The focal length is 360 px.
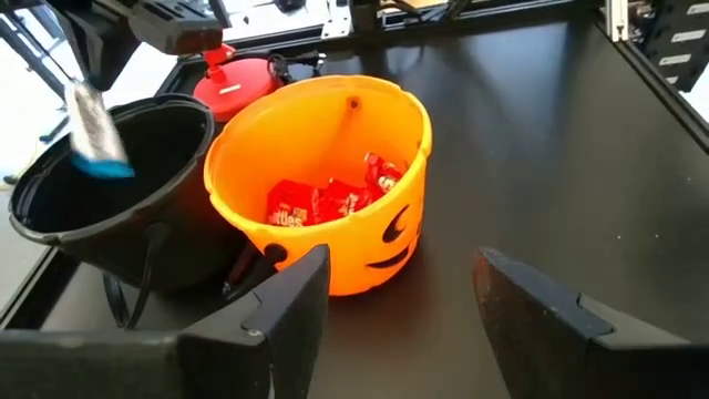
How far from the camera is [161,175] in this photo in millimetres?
408

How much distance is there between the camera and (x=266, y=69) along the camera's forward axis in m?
0.583

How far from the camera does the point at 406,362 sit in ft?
0.950

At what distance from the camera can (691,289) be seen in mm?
286

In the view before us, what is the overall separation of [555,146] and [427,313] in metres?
0.249

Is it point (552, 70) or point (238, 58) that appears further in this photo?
point (238, 58)

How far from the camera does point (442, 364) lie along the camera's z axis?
28.4 centimetres

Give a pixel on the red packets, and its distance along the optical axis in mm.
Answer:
(331, 200), 344 mm

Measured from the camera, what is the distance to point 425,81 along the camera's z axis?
0.532 metres

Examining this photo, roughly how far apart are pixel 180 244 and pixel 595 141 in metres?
0.439

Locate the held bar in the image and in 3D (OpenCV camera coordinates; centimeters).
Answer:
(96, 126), at (-20.1, -5.9, 27.3)

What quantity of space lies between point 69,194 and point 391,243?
0.308 m

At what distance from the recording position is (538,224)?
348 millimetres

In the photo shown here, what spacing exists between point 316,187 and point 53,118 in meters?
3.010

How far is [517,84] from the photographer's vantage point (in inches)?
19.28

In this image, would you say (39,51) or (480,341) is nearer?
(480,341)

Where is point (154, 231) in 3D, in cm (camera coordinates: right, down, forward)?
(-15.0, 2.1, 26.2)

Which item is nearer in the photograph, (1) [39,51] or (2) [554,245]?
(2) [554,245]

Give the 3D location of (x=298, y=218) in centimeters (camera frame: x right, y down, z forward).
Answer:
(-5.2, 1.4, 31.6)
